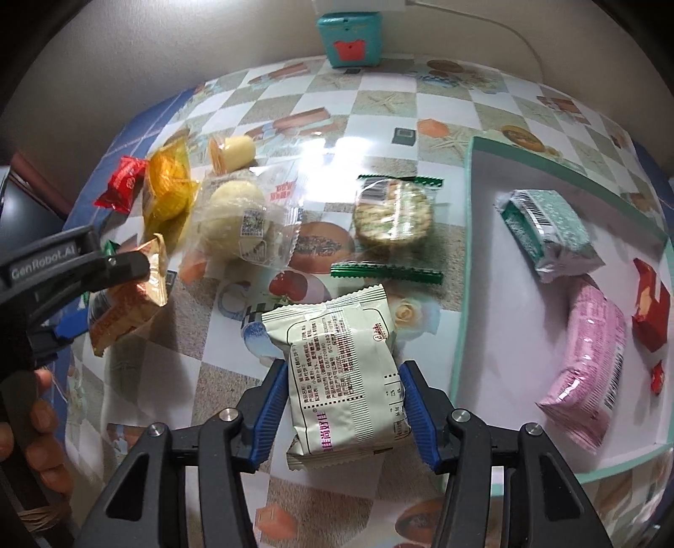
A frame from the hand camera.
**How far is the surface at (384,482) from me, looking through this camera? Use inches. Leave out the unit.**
4.8

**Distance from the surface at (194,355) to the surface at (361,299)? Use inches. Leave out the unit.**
5.0

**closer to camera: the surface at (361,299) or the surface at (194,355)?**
surface at (361,299)

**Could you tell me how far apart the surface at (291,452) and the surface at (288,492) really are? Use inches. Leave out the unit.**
2.4

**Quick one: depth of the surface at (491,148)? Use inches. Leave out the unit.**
5.9

